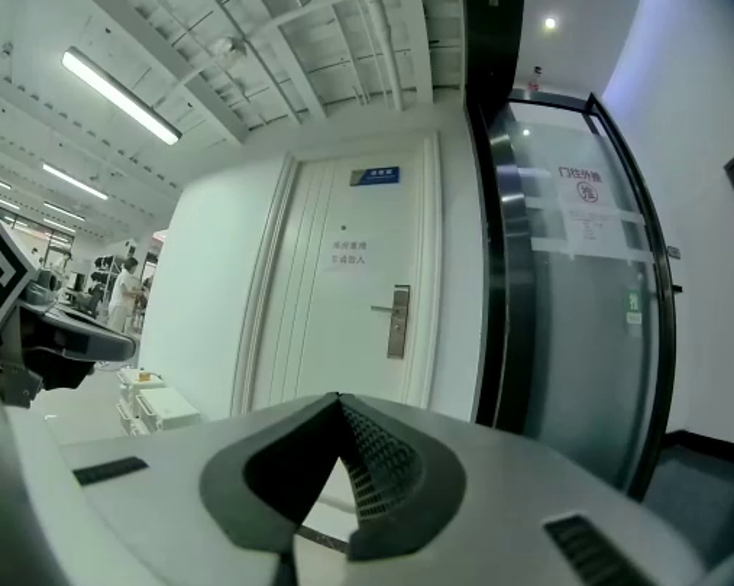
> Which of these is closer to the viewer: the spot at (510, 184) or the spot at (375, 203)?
the spot at (510, 184)
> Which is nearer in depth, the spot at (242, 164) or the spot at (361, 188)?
the spot at (361, 188)
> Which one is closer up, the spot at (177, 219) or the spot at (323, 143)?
the spot at (323, 143)
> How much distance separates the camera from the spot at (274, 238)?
4.2 feet
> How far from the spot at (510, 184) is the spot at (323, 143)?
4.1 feet
